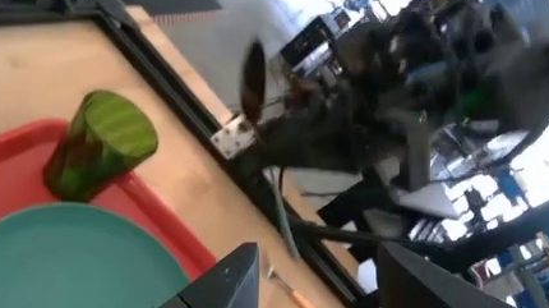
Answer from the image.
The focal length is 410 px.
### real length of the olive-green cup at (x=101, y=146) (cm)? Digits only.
12.5

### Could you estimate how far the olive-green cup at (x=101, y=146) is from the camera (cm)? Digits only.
39.8

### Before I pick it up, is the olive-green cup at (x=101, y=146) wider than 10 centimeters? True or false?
False.

